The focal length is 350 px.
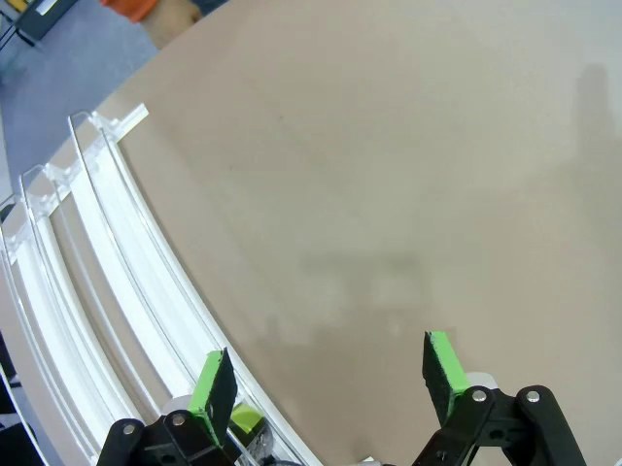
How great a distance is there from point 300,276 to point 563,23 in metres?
0.36

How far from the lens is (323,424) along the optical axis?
0.23 m

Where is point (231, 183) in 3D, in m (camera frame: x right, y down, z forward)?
(-0.061, -0.042, 0.267)

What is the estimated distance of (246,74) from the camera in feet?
0.92

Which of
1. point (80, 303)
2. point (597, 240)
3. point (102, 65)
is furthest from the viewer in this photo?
point (102, 65)

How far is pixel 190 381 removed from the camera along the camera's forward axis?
24.7cm

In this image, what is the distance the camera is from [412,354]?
0.23 meters

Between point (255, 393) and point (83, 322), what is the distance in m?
0.17

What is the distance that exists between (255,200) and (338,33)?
0.17m

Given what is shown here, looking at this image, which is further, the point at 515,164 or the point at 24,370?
the point at 24,370

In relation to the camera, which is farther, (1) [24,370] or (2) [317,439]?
(1) [24,370]

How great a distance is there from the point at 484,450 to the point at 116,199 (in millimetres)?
368

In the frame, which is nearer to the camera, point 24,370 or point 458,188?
point 458,188

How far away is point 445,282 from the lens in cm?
23.3

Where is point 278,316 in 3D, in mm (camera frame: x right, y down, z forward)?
(-23, 56, 247)

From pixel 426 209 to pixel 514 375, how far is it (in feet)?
0.46

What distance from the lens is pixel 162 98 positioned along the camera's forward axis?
0.956 ft

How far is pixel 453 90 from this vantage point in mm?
251

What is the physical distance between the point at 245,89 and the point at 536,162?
246 mm

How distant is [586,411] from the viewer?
19.7 cm

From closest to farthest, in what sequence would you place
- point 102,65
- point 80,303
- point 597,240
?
point 597,240
point 80,303
point 102,65

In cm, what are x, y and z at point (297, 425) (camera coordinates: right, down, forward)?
(-0.9, 13.7, 23.4)

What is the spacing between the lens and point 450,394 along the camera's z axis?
94 millimetres
